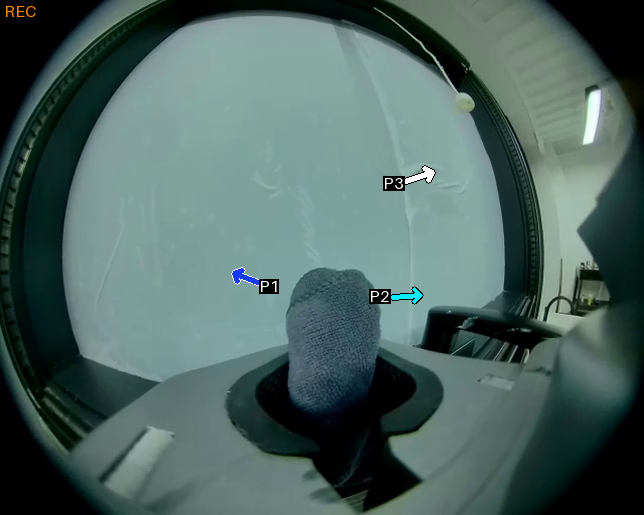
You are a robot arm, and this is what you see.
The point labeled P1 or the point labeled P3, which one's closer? The point labeled P1.
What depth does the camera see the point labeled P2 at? 13.9 centimetres.
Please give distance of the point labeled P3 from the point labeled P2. 14.7 centimetres.
